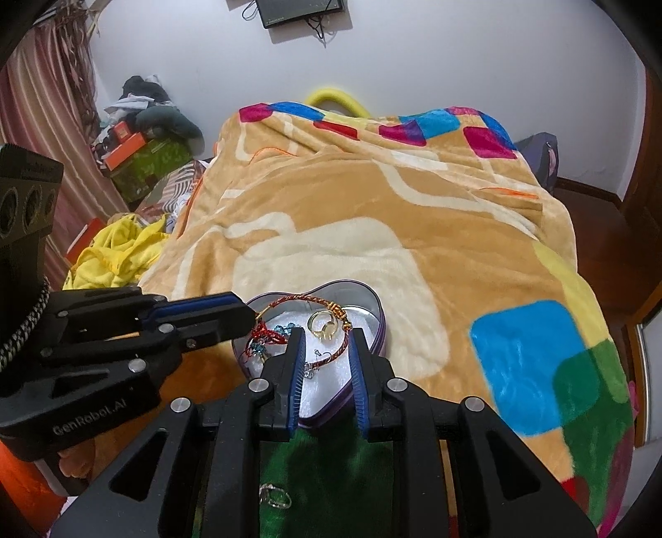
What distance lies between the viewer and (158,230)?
0.546 m

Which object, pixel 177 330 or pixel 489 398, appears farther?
pixel 489 398

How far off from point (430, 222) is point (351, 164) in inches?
5.03

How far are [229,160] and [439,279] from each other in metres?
0.518

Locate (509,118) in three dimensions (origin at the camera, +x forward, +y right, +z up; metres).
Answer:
(0.871, 0.977, 0.811)

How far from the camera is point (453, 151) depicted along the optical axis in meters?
0.465

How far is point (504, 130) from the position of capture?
1.408 feet

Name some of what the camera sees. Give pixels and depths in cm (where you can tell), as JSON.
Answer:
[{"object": "small ring", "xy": [275, 497]}, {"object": "heart-shaped tin", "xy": [375, 308], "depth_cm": 15.6}, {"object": "orange patterned blanket", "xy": [352, 207], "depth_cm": 25.4}, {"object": "gold ring", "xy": [323, 325]}, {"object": "red braided bracelet", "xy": [337, 356]}]

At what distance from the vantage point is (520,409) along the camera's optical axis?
0.349 feet

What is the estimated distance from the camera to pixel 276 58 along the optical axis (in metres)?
0.955

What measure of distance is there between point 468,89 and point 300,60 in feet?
2.790

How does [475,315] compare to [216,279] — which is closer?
[475,315]

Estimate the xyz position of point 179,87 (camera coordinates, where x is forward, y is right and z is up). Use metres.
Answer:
(1.117, -0.911, 1.188)

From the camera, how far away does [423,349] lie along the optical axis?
15.8 cm

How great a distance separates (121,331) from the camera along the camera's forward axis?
4.13 inches

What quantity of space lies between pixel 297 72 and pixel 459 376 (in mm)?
1424

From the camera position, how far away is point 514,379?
0.398ft

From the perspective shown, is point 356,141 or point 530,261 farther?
point 356,141
